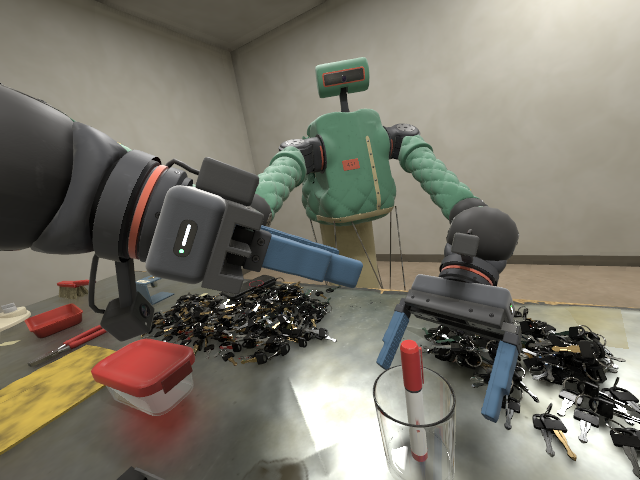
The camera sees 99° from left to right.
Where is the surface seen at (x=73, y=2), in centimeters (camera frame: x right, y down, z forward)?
(-190.3, -183.3, 210.7)

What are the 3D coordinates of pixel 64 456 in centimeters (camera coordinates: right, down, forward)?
(-35.5, 30.0, 37.9)

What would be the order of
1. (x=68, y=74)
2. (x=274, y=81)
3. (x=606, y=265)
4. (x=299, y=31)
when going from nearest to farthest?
(x=68, y=74), (x=606, y=265), (x=299, y=31), (x=274, y=81)

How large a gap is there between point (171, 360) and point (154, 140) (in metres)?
2.79

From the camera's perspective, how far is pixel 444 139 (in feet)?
8.39

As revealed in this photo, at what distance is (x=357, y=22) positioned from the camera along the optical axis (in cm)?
263.9

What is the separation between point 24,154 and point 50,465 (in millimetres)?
477

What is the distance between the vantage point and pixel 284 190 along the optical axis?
2.520 feet

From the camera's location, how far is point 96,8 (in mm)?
2234

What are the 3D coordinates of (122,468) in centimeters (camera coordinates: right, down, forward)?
(-25.1, 29.1, 34.7)

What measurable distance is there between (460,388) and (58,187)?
0.47 meters

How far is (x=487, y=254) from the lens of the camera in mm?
355

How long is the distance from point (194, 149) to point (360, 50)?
199.6 centimetres

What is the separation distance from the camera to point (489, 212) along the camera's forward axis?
0.36m

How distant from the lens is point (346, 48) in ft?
9.03

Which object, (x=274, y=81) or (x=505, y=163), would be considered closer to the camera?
(x=505, y=163)

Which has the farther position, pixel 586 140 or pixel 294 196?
pixel 294 196

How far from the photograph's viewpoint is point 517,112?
225.1 cm

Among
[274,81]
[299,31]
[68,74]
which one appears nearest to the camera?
[68,74]

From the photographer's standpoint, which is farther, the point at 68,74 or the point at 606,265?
the point at 606,265

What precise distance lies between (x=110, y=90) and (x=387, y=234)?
291.4 centimetres

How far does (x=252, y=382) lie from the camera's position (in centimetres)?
46.1

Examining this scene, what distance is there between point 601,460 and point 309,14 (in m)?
3.64
